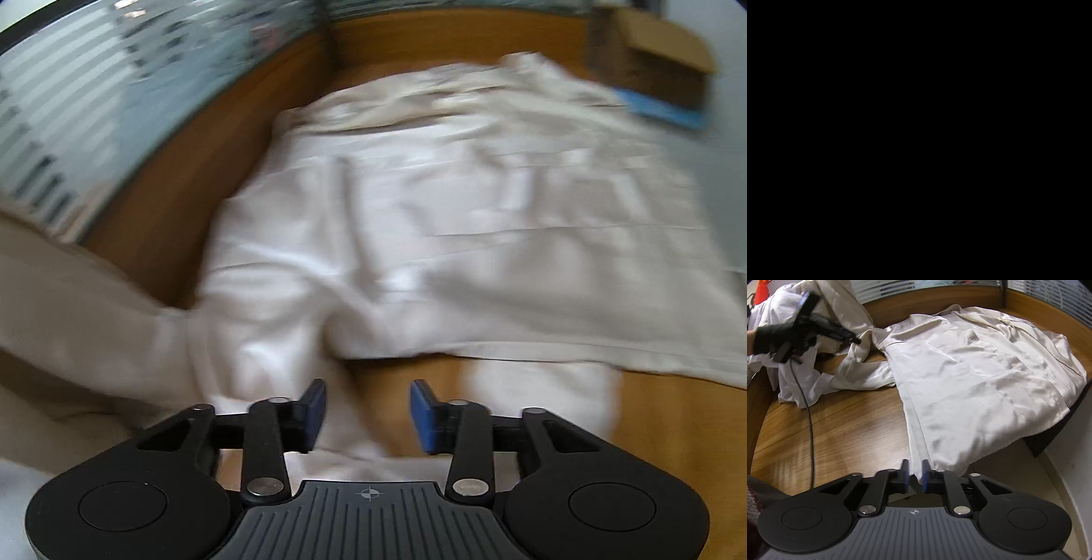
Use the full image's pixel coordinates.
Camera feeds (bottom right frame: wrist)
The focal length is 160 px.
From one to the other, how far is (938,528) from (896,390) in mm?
296

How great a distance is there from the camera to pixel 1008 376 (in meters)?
0.273

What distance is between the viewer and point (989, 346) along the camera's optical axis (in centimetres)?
35.4

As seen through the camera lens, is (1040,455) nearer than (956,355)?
No

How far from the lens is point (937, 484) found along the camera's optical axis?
8.3 cm

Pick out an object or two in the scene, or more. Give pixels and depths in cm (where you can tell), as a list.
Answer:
- cream shirt [973, 377]: 29.3 cm
- wooden table [844, 430]: 28.5 cm
- black cable [809, 420]

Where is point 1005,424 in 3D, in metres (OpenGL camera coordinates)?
(0.139, 0.002, -0.218)

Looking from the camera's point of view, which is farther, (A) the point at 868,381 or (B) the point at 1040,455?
(B) the point at 1040,455

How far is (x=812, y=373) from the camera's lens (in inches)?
13.79

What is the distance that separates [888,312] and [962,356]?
14.59 inches

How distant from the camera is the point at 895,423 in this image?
0.884 ft

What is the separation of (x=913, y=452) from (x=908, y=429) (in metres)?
0.039

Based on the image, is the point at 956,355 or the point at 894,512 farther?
the point at 956,355

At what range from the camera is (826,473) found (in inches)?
9.34

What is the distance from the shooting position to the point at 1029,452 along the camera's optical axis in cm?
80.8

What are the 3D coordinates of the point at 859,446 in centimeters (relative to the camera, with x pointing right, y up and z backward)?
(-9.3, -3.5, -25.7)

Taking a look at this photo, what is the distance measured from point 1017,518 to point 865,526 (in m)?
0.052

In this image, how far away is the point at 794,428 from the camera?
32.7 cm
